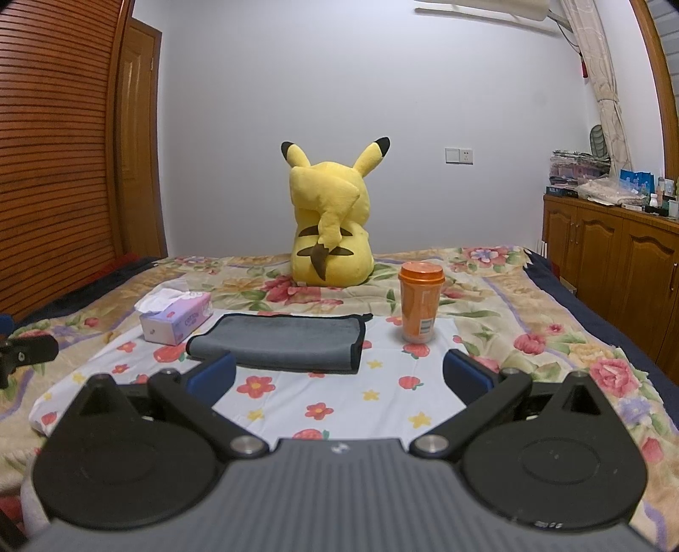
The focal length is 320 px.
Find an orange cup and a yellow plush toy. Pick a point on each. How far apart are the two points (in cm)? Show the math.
Orange cup: pixel (423, 280), depth ~ 50.7 cm
Yellow plush toy: pixel (329, 194), depth ~ 80.8 cm
Offset across the image ~ 28.0 cm
Depth offset = 80.8 - 50.7 = 30.1 cm
Straight-line distance = sqrt(offset across the image**2 + depth offset**2) = sqrt(28.0**2 + 30.1**2) = 41.1 cm
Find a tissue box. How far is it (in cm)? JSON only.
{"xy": [170, 326], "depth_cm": 52.7}
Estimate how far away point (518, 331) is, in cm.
59.8
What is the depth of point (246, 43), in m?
1.55
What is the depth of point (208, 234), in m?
1.99
